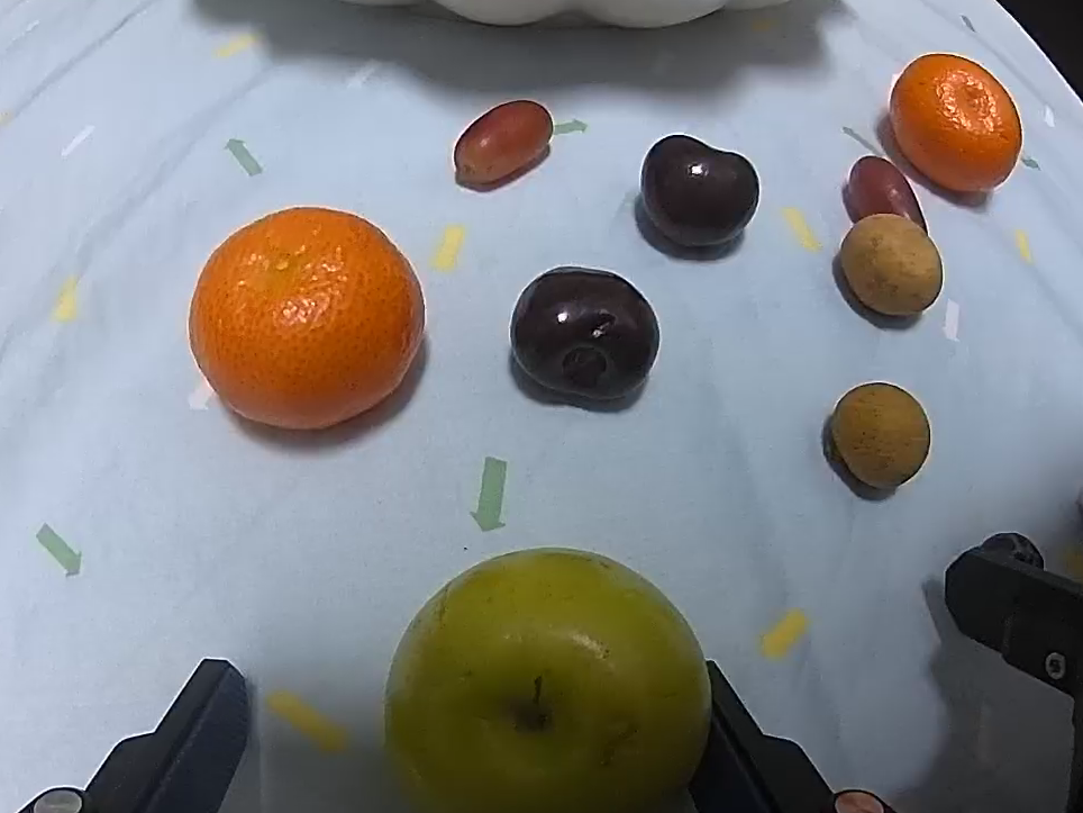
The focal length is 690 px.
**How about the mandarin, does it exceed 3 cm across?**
yes

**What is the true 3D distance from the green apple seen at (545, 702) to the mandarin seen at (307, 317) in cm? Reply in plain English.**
About 7.7 cm, straight-line.

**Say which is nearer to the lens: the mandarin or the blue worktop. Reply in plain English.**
It's the mandarin.

